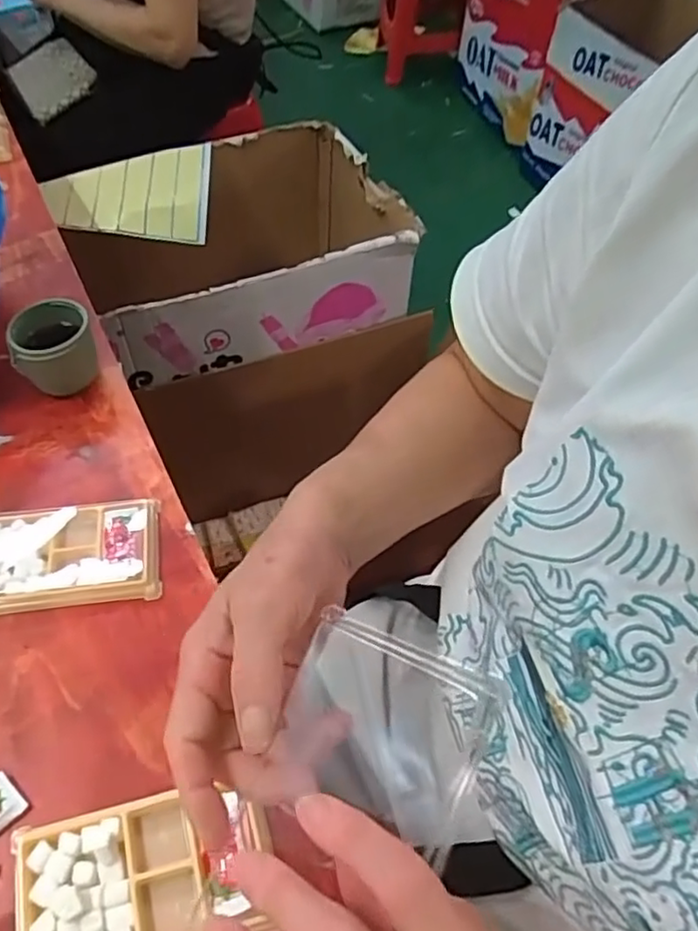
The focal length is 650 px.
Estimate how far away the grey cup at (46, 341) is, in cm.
55.0
